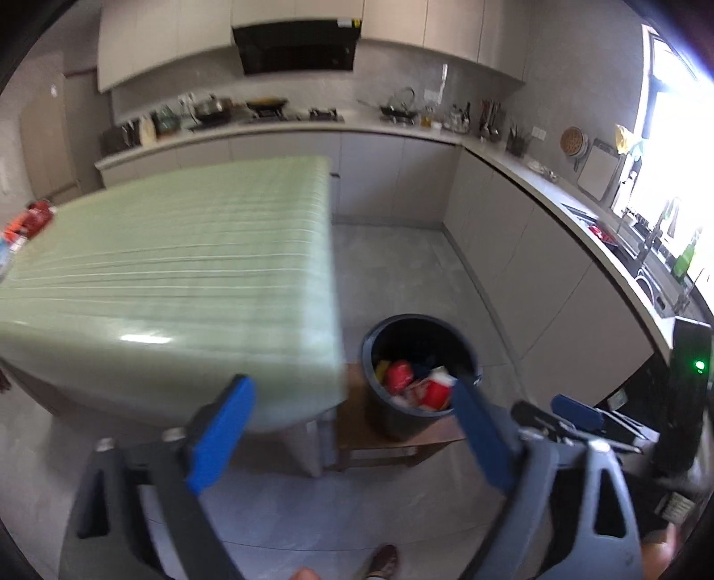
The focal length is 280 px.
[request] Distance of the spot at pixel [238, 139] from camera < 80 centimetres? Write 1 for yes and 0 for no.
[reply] 0
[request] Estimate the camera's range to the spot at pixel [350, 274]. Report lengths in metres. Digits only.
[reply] 1.690
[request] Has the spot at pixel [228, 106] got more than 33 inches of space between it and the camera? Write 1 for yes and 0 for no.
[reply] 1
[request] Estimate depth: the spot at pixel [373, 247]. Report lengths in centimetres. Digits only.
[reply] 190.5
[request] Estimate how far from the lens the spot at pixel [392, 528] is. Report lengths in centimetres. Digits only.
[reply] 75.8
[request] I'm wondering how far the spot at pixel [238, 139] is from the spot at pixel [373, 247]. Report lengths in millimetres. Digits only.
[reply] 1218
